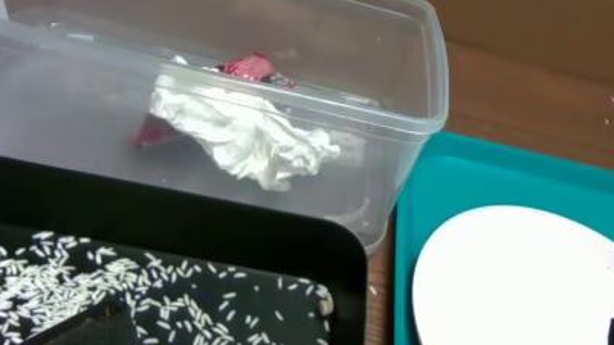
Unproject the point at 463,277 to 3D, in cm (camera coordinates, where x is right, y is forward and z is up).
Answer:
(9.4, 29.1, -6.3)

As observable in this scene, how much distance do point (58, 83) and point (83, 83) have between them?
0.045 feet

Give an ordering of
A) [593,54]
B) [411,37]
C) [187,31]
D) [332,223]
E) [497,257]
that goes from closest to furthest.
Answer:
[332,223]
[497,257]
[411,37]
[187,31]
[593,54]

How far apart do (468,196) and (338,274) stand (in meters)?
0.144

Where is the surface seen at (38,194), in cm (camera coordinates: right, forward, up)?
(-13.7, 27.6, -1.1)

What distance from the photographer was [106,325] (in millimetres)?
92

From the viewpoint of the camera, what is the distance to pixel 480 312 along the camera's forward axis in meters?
0.280

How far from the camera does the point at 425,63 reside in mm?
311

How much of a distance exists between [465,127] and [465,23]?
7.53 inches

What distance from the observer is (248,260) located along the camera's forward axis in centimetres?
28.6

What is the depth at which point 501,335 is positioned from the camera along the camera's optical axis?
27.2 centimetres

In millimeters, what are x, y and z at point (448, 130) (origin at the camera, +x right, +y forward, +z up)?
(129, 438, 38)

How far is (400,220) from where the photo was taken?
0.322 metres

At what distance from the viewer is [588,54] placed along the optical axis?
560 millimetres

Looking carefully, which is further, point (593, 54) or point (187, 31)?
point (593, 54)

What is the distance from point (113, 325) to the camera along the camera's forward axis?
0.310ft

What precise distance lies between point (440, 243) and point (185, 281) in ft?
0.484

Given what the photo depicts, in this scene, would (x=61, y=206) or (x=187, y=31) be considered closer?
(x=61, y=206)

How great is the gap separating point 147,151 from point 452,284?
19.0 centimetres

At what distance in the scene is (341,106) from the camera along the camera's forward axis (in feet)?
0.794

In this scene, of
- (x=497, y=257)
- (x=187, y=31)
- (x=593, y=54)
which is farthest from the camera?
(x=593, y=54)

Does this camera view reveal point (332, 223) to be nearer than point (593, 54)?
Yes

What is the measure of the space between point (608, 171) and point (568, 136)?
0.080 metres
